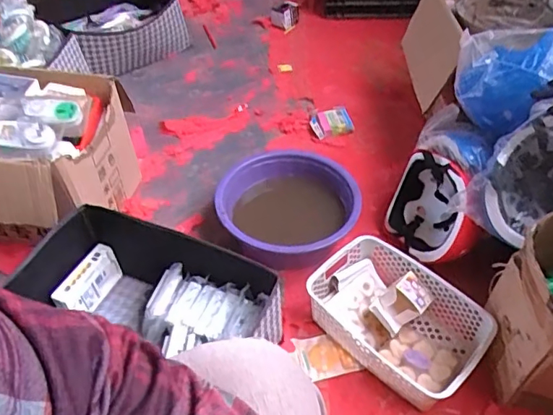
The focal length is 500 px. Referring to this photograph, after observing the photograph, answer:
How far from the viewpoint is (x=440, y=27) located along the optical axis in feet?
3.976

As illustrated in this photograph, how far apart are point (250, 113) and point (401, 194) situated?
1.802 ft

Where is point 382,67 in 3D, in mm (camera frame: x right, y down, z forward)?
(314, -415, 1485)

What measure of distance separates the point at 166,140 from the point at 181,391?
3.720ft

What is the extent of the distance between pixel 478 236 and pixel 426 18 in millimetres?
577

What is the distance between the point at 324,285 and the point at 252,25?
114.3 centimetres

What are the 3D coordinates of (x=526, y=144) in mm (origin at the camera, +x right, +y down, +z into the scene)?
(417, -105, 827)

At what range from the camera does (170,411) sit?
296 mm

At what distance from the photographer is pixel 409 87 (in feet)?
4.460

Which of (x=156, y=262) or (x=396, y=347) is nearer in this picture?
(x=396, y=347)

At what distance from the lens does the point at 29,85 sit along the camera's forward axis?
109.4 centimetres

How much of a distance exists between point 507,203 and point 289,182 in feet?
1.491

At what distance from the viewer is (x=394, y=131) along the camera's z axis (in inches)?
51.50

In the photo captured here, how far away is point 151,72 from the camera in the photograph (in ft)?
5.474

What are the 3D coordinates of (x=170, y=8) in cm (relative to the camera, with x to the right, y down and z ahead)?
(-31.8, -59.7, 151.7)

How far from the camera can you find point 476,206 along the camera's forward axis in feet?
2.830

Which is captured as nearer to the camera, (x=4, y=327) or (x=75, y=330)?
(x=4, y=327)

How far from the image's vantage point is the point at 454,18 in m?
1.197

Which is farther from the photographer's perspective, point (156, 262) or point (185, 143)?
point (185, 143)

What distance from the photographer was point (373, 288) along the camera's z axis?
94.1 cm

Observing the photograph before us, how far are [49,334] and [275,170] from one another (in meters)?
0.886

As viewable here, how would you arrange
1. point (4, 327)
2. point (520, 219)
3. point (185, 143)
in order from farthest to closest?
1. point (185, 143)
2. point (520, 219)
3. point (4, 327)

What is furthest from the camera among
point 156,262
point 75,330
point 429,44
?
point 429,44
